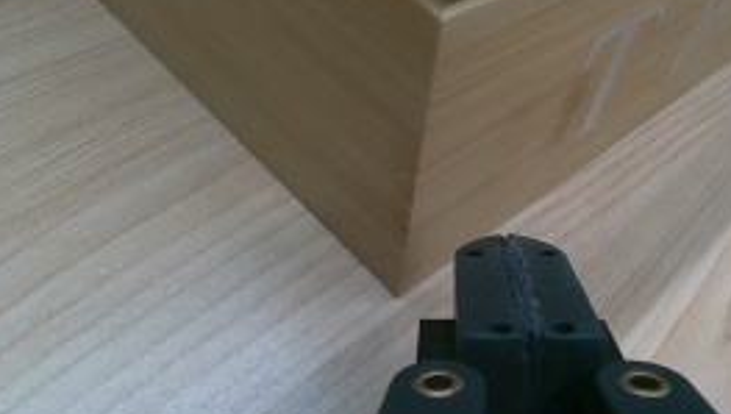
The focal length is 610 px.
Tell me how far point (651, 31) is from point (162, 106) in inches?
5.15

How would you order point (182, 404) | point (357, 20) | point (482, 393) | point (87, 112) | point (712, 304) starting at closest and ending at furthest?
point (482, 393)
point (357, 20)
point (182, 404)
point (712, 304)
point (87, 112)

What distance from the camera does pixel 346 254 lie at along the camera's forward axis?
0.149 meters

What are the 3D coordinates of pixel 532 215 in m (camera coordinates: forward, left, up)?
(0.161, -0.046, -0.002)

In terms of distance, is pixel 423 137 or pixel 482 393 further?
pixel 423 137

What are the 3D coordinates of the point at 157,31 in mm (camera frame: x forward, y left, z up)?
(180, 57, 48)

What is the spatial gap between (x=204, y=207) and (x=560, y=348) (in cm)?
10.5

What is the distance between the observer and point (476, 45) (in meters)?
0.095

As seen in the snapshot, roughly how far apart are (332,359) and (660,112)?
0.451 feet

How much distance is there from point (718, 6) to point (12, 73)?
199 mm

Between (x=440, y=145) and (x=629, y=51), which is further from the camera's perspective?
(x=629, y=51)

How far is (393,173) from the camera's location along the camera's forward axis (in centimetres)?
11.6

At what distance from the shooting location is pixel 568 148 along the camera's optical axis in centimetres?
15.4

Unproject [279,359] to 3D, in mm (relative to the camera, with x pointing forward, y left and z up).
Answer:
(130, 18, -33)

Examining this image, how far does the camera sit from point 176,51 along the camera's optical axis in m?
0.175

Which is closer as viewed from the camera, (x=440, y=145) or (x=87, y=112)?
(x=440, y=145)

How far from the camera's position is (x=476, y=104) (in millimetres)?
107

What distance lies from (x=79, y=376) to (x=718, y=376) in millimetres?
141

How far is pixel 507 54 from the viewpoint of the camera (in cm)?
10.3

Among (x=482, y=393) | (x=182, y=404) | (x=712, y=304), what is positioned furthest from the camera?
(x=712, y=304)

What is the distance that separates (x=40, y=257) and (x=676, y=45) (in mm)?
169

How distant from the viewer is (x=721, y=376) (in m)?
0.131

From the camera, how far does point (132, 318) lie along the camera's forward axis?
13.5cm
